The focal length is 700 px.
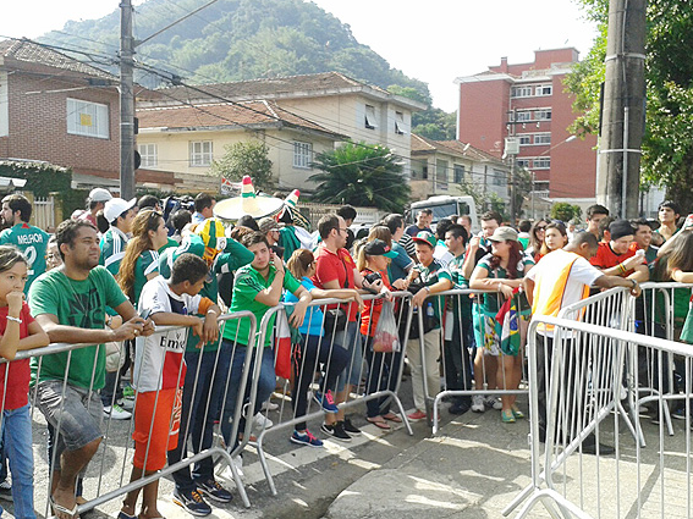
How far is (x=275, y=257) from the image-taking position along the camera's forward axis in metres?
5.43

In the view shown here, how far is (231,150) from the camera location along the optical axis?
3217 centimetres

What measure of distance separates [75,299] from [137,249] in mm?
1728

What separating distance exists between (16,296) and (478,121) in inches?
2856

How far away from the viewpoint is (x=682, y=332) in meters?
6.54

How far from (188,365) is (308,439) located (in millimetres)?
1681

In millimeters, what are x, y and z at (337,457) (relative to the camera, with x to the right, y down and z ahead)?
(-69, 1618, 5750)

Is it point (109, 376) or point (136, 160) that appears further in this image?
point (136, 160)

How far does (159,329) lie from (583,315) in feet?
10.8

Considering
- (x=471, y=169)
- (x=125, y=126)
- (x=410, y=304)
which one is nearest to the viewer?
(x=410, y=304)

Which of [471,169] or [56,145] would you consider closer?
[56,145]

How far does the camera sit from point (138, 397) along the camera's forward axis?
13.9 feet

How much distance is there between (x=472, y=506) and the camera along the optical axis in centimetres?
476

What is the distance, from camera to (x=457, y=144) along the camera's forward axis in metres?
58.0

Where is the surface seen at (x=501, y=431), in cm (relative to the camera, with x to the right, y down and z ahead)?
(140, 156, 634)

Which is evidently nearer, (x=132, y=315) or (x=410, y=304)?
(x=132, y=315)

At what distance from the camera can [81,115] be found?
2605 centimetres

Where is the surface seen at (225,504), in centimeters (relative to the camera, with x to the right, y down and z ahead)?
(-80, 162, 466)

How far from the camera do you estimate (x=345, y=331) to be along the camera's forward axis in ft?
19.8

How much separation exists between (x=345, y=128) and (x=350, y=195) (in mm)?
6915

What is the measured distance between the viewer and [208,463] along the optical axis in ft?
15.7

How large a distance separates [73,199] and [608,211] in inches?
651

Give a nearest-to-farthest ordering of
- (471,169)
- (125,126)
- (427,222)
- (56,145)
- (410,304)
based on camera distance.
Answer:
(410,304)
(427,222)
(125,126)
(56,145)
(471,169)
